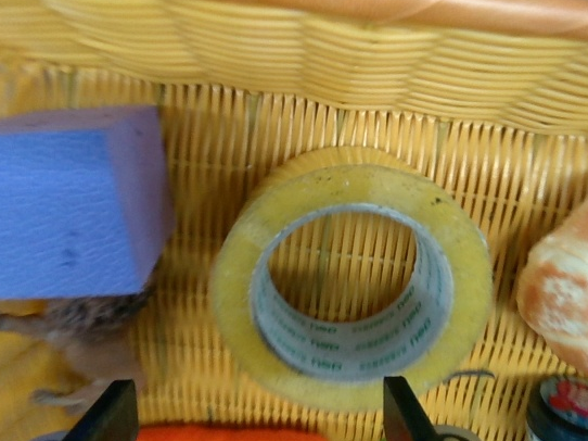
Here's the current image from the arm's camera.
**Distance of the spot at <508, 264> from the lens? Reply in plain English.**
About 207 millimeters.

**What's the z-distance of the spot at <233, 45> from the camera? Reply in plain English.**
The camera is 149 millimeters from the spot at <233, 45>.

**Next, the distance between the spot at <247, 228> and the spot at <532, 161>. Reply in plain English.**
Around 134 millimeters.

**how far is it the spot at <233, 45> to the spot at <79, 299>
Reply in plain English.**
It's about 131 millimeters.

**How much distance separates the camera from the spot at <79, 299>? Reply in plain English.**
Its depth is about 189 millimeters.

